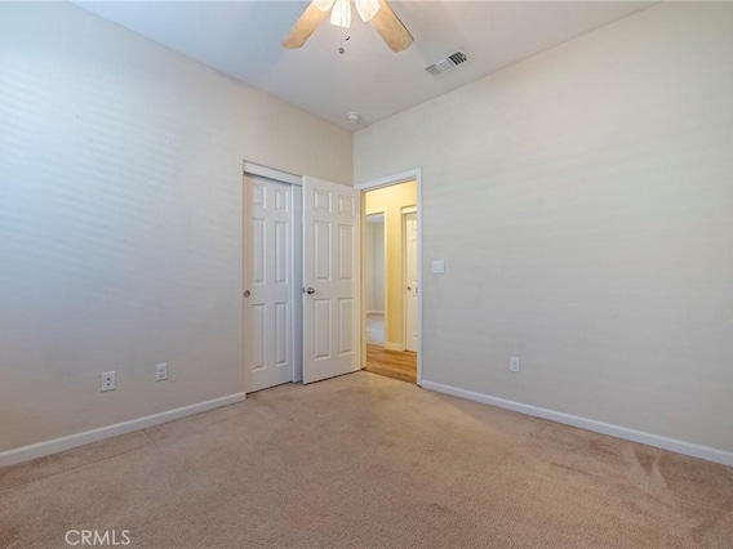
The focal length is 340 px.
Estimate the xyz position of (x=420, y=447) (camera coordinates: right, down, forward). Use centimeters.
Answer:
(32, 105, 210)

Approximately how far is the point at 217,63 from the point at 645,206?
318 centimetres

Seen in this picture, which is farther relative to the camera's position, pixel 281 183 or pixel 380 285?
pixel 380 285

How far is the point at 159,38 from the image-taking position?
2.34m

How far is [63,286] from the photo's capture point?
1.98 meters

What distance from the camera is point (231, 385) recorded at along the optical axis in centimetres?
278

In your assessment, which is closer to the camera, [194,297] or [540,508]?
[540,508]

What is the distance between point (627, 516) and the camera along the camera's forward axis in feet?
5.06

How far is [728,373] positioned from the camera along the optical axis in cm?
201

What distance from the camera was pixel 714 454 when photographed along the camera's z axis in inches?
79.8

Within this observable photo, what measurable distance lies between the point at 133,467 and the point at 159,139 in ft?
6.93

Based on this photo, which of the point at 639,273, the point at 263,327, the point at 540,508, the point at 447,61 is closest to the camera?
the point at 540,508

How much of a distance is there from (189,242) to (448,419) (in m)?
2.33

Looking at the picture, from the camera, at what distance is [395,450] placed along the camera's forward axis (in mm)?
2061

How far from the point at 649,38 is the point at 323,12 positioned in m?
2.02

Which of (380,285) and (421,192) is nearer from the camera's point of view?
(421,192)

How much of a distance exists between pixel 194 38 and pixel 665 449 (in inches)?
159

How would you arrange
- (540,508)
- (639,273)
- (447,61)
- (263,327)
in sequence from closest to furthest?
(540,508)
(639,273)
(447,61)
(263,327)

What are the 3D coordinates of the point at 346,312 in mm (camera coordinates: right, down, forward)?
(-225, 410, 3697)

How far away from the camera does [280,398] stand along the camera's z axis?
114 inches

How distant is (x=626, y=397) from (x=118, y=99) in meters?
3.85

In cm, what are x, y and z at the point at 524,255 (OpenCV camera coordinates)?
(121, -14, 272)

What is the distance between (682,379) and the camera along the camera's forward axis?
213 cm
